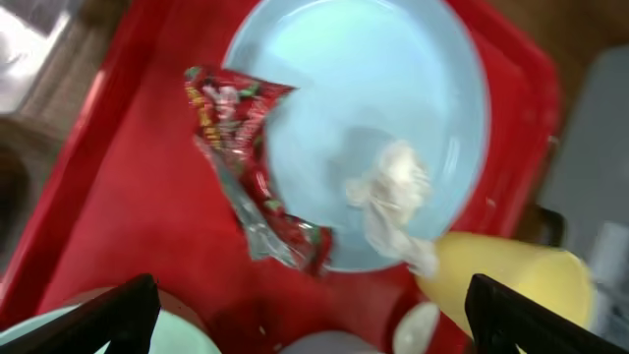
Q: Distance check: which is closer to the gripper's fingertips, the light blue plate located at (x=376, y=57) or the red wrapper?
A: the red wrapper
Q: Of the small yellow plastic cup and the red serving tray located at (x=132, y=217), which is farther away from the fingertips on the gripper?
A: the small yellow plastic cup
